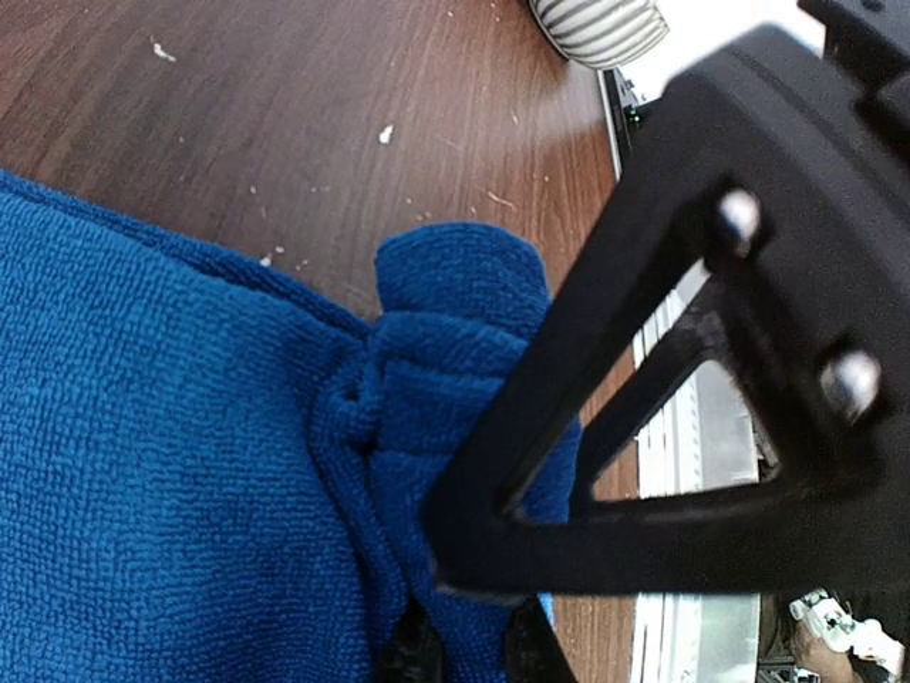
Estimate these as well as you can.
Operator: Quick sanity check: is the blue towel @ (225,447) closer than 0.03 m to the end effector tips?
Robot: No.
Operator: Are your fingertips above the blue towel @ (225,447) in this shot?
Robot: No.
